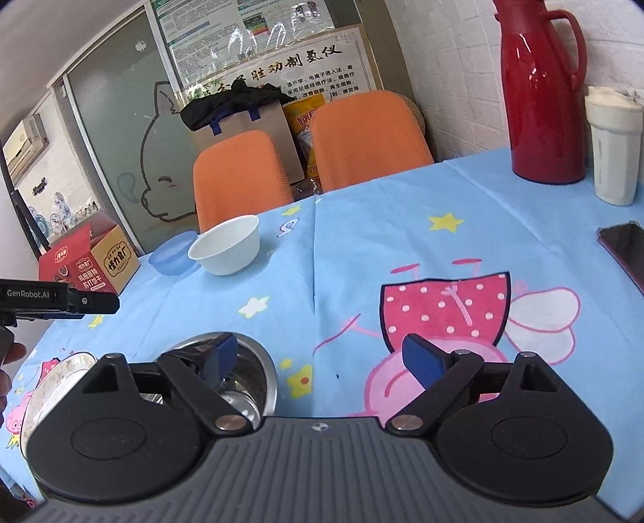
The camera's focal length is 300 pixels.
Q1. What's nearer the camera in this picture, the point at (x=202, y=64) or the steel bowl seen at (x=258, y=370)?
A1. It looks like the steel bowl seen at (x=258, y=370) is nearer.

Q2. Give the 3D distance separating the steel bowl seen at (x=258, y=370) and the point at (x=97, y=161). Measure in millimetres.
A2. Close to 1915 millimetres.

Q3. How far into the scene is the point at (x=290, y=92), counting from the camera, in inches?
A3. About 48.3 inches.

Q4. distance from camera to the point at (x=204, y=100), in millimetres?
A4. I'd estimate 1128 millimetres.

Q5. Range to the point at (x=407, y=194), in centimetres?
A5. Somewhere near 44.6 centimetres.

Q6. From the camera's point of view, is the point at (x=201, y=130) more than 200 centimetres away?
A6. no

